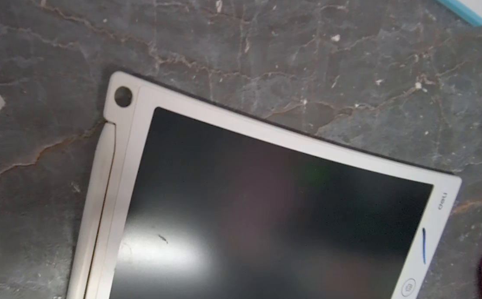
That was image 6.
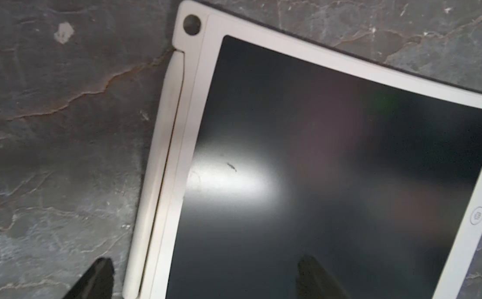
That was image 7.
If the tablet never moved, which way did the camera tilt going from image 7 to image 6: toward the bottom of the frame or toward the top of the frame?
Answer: Toward the top of the frame
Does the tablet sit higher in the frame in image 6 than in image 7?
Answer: No
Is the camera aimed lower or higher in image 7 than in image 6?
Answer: Lower
